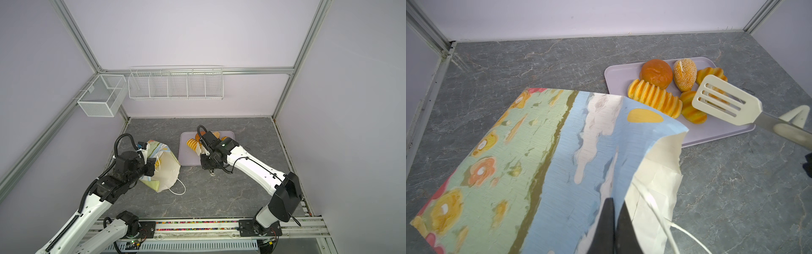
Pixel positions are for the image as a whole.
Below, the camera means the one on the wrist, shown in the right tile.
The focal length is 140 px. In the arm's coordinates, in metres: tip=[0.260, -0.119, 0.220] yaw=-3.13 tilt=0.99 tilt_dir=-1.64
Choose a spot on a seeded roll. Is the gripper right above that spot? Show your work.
Seeded roll: pixel (685, 74)
Spot straight below the gripper: (597, 212)
Error right in the picture ≈ 0.234 m
Error up in the picture ≈ 0.312 m
Picture right, in the arm's axes = (cos(yaw), sin(yaw)) = (cos(-3.13), sin(-3.13)) = (-1.000, -0.012)
Picture up, in the arm's axes = (-sin(yaw), cos(yaw)) = (0.012, -1.000)
Move = error right × picture right + error up × picture up = 0.234 × (-1.000, -0.012) + 0.312 × (0.012, -1.000) = (-0.230, -0.315) m
New position = tip + move = (0.260, -0.119) + (-0.230, -0.315) = (0.030, -0.434) m
Length of the move = √((-0.230)² + (-0.315)²) = 0.390 m
Lined up (within 0.02 m)? 0.390 ≥ 0.02, so no
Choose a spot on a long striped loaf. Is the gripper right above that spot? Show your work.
Long striped loaf: pixel (654, 99)
Spot straight below the gripper: (597, 212)
Error right in the picture ≈ 0.133 m
Error up in the picture ≈ 0.231 m
Picture right, in the arm's axes = (cos(yaw), sin(yaw)) = (cos(-3.13), sin(-3.13)) = (-1.000, -0.012)
Picture up, in the arm's axes = (-sin(yaw), cos(yaw)) = (0.012, -1.000)
Move = error right × picture right + error up × picture up = 0.133 × (-1.000, -0.012) + 0.231 × (0.012, -1.000) = (-0.130, -0.233) m
New position = tip + move = (0.260, -0.119) + (-0.130, -0.233) = (0.130, -0.352) m
Length of the move = √((-0.130)² + (-0.233)²) = 0.267 m
Lined up (within 0.02 m)? 0.267 ≥ 0.02, so no
